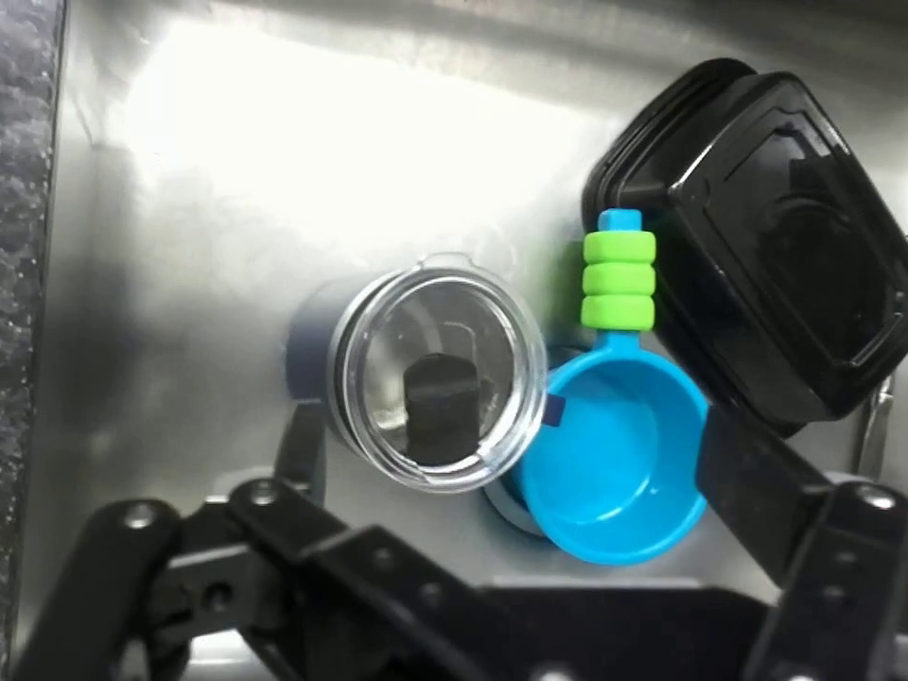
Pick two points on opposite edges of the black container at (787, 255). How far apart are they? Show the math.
Physical size ≈ 20.8 cm
Edges: (655, 98), (863, 397)
Apparent size = √((863 − 655)² + (397 − 98)²) = 364 px
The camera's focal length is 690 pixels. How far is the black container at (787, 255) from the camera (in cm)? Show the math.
Distance from the camera = focal length × physical size ÷ apparent size = 690 × 20.8 ÷ 364 = 39.4 cm
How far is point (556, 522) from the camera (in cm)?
37.7
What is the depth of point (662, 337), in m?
0.42
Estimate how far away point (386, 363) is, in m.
0.26
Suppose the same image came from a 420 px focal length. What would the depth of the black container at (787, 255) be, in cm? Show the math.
Distance from the camera = focal length × physical size ÷ apparent size = 420 × 20.8 ÷ 364 = 24.0 cm
